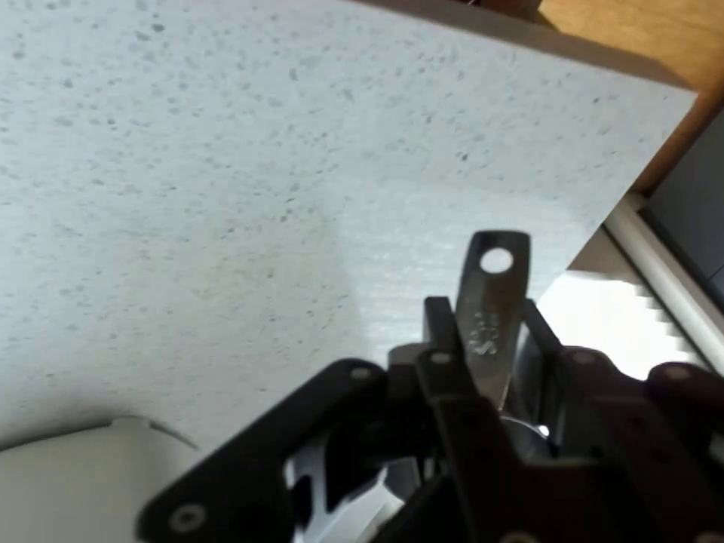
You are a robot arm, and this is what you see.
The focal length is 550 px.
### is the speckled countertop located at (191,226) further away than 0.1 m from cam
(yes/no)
yes

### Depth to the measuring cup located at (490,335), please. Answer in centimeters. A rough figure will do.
about 16 cm

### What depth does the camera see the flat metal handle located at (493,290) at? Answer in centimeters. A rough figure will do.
about 15 cm

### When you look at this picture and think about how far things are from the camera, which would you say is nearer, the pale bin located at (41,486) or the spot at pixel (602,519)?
the spot at pixel (602,519)

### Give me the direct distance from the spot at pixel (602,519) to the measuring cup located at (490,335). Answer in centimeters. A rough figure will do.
about 8 cm

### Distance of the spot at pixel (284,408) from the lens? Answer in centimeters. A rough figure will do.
about 11 cm

